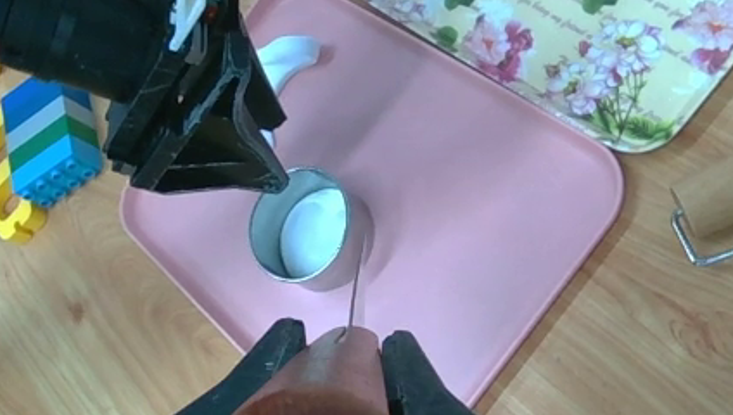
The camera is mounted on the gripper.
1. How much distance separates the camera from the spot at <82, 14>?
31.2cm.
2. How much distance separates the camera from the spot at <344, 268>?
44.2cm.
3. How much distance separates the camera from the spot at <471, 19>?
46.8cm.
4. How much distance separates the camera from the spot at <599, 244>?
38.9cm.
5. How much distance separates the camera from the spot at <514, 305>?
39.7cm.
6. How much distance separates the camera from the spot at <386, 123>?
47.2cm.
